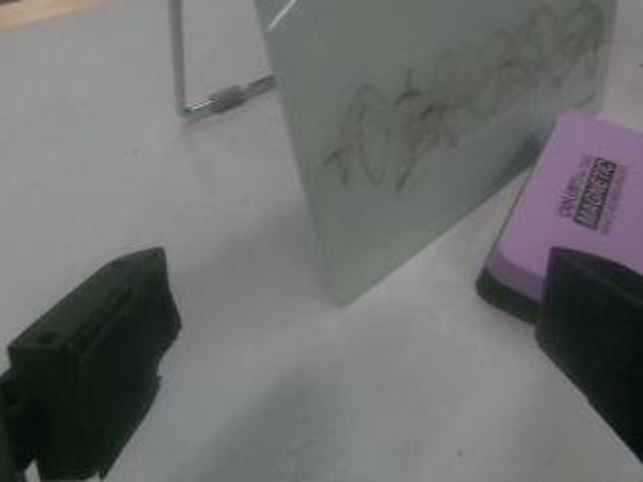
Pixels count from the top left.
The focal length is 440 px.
[request] Point to the eraser. Write "N/A" for anything that's not in the picture.
[reply] <597, 189>
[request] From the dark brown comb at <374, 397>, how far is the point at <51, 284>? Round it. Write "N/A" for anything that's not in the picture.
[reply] N/A
[request] Please determine how far apart the point at <109, 282> and the point at <469, 380> are. Round it.
[reply] 5 inches
